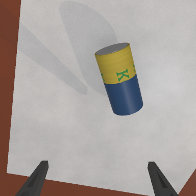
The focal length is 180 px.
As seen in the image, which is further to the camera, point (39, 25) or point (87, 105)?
point (87, 105)

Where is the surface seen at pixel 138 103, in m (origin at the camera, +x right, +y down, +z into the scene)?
(0.031, 0.004, 0.139)

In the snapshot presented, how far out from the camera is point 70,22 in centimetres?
13.5

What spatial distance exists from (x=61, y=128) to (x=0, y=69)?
0.073m

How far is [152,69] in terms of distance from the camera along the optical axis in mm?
152

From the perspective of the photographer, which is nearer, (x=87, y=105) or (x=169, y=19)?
(x=169, y=19)

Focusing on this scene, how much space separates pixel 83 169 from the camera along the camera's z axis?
20.1 cm

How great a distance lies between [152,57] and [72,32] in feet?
0.218

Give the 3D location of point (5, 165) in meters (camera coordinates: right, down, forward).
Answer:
(-0.097, 0.071, 0.197)

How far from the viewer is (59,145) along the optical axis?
0.186 metres

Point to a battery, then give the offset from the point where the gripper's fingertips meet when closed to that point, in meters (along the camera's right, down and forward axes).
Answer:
(120, 78), offset (0.015, -0.065, -0.016)

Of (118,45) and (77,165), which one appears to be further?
(77,165)

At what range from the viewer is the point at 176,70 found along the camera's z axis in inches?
6.00

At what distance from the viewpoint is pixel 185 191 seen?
0.220 m

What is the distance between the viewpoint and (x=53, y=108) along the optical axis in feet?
0.549

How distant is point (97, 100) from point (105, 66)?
45 mm

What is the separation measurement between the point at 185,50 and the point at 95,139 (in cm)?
11.4

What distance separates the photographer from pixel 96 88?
159 mm
